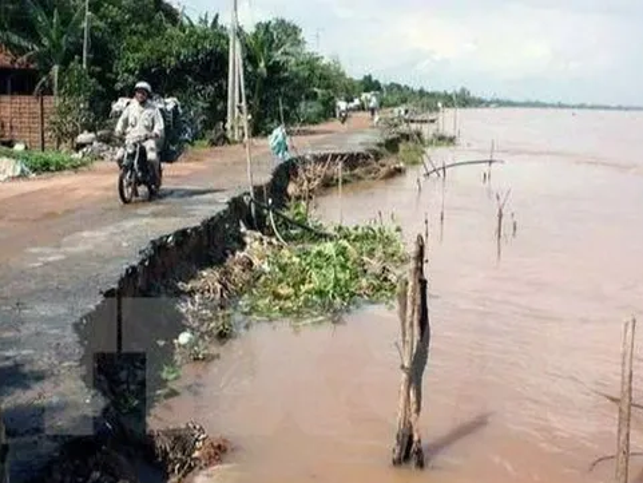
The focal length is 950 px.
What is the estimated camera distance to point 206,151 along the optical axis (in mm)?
25588

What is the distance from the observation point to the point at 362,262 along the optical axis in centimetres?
1322

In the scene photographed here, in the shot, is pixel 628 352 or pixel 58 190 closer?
pixel 628 352

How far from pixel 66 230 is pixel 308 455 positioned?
5.36 metres

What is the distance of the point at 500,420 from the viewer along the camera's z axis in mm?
8317

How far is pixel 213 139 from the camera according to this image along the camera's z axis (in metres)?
28.6

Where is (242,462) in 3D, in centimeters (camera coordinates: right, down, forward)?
(-58, 161, 692)

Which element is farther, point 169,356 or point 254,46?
point 254,46

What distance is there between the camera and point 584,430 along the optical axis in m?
8.14

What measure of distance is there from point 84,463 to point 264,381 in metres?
3.97

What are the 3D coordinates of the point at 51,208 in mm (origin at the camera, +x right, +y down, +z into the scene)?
(-3901, -483, 13670)

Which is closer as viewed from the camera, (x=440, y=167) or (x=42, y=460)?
(x=42, y=460)

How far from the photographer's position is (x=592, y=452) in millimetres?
7626

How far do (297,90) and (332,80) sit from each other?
16131 mm

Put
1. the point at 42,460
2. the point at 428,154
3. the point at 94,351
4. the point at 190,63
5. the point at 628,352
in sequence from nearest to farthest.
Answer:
1. the point at 42,460
2. the point at 628,352
3. the point at 94,351
4. the point at 190,63
5. the point at 428,154

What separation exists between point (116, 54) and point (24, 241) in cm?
1834

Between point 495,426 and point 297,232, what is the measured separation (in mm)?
7355

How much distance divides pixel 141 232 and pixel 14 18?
1760 cm

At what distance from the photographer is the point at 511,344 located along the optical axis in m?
10.8

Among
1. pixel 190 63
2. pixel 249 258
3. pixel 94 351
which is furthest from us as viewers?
pixel 190 63

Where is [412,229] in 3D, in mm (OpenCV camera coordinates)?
(1865, -247, 19510)

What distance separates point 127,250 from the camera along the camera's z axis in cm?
982

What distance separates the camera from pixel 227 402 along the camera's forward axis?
827cm
